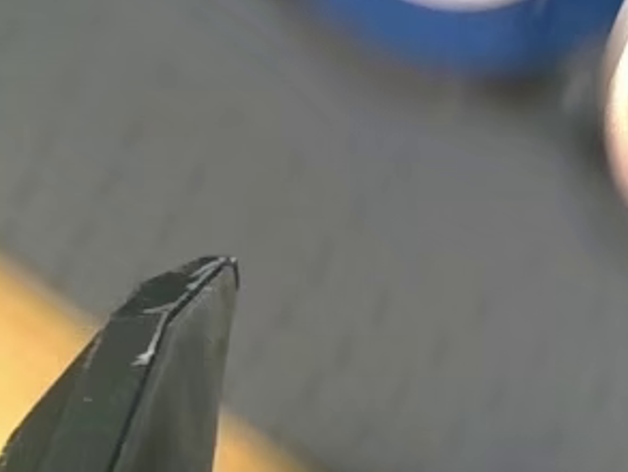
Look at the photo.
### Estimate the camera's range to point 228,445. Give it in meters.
0.311 m

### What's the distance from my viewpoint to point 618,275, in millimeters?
244 mm

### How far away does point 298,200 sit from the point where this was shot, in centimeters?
27.0 cm

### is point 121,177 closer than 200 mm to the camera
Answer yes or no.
No

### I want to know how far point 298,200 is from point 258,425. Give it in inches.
3.8 in

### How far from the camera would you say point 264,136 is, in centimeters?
26.3 cm

